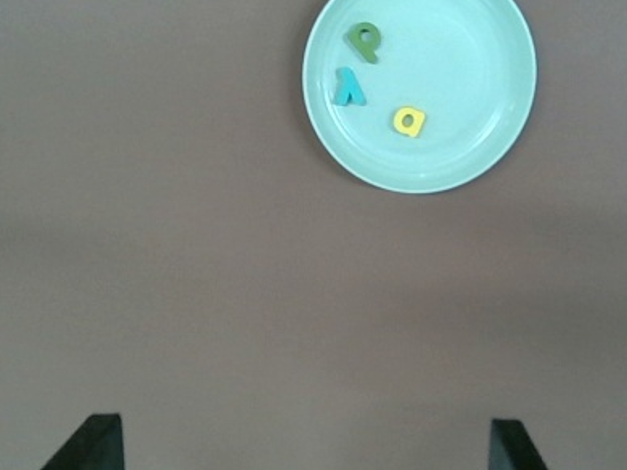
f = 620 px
By how much should the gripper move forward to bring its tips level with the blue plate at 454,53?
(A) 0.792 meters (B) 0.200 meters (C) 0.398 meters (D) 0.100 meters
Answer: (C) 0.398 meters
Need to know: does aligning with the blue plate at 454,53 require a leftward move of the jaws?
(A) Yes (B) No
Answer: (B) No
